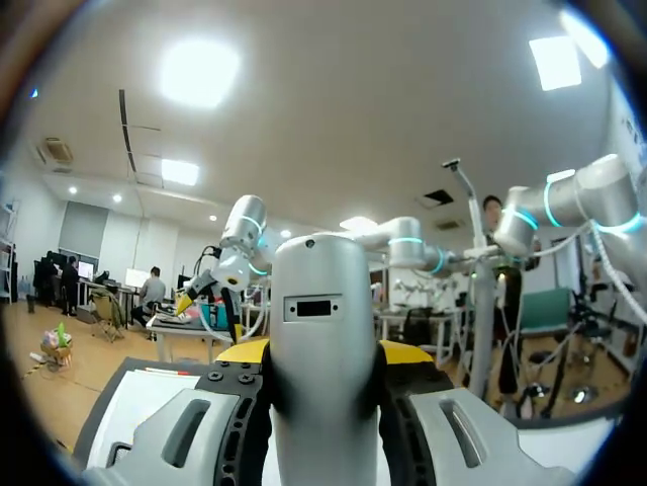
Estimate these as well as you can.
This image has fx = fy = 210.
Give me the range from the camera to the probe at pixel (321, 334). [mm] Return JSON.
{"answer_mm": 79}

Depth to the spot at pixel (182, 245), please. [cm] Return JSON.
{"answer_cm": 411.4}

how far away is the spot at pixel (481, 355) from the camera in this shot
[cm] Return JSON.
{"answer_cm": 74.4}

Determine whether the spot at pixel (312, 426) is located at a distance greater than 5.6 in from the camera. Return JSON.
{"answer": false}

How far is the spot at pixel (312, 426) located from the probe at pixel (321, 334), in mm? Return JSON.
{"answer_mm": 42}

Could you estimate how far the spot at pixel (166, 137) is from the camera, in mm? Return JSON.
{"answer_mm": 1722}

